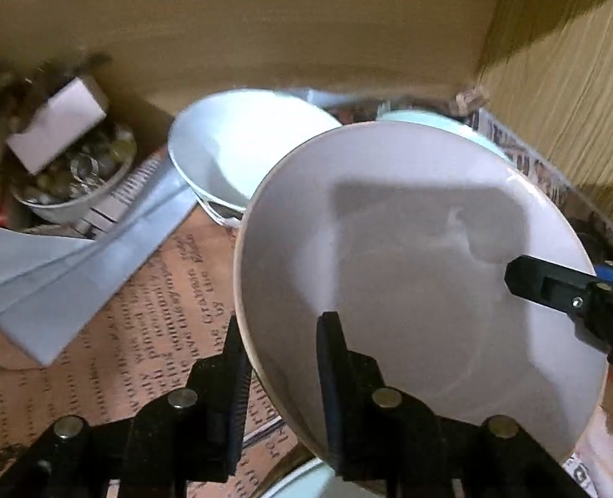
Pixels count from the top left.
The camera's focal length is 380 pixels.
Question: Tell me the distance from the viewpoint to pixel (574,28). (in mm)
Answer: 269

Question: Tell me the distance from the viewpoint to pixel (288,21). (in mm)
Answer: 295

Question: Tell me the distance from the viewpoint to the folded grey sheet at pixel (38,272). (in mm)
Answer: 213

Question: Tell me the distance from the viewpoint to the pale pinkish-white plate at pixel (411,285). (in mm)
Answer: 179

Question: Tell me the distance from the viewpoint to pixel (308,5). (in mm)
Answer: 289

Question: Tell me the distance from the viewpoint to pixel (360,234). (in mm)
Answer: 176

